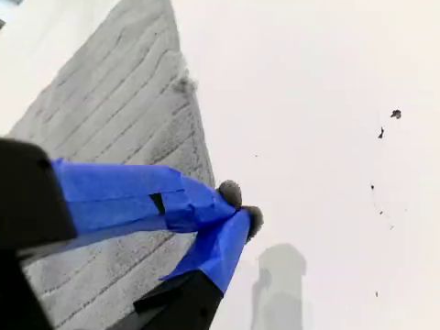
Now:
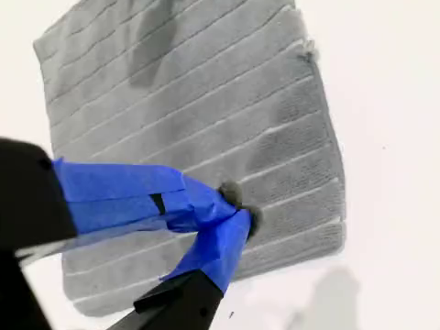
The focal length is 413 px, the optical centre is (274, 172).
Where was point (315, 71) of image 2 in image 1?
[191, 100]
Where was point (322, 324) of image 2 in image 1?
out of view
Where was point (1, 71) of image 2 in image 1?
out of view
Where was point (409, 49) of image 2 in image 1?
[275, 48]
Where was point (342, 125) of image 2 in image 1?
[213, 143]
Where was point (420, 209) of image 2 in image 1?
[297, 215]
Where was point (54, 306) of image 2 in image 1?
out of view
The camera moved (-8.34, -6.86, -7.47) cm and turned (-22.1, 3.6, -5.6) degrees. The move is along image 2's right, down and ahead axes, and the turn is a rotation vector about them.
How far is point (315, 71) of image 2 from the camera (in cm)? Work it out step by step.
In image 1: (191, 100)
Lens distortion: small
Corrected for the turn = (191, 100) rotated by (22.1, -3.6, 5.6) degrees = (165, -100)
Shift in y = -100 − 71 = -171 px
Pixels from centre = -100 − 172 = -272 px
Depth = (focal length × move down − pixels from centre × move ahead) / shift = (413 × (-6.86) − (-272) × (-7.47)) / (-171) = (-2833.18 − 2031.84) / (-171) = -4865.02 / (-171) = 28.5 cm
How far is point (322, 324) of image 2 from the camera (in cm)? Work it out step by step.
In image 1: out of view, so can't triangulate
Estimated depth ≈ 26.0 cm
